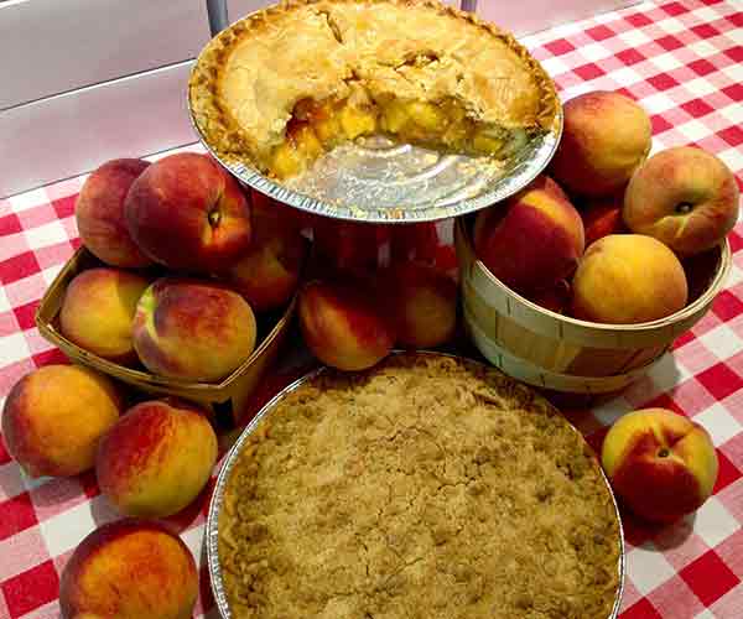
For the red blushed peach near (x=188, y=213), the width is 80 mm.
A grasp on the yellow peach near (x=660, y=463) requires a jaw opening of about 75 mm.
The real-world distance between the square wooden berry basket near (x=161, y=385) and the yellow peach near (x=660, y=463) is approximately 318 mm.
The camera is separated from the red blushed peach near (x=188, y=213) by 693 mm.
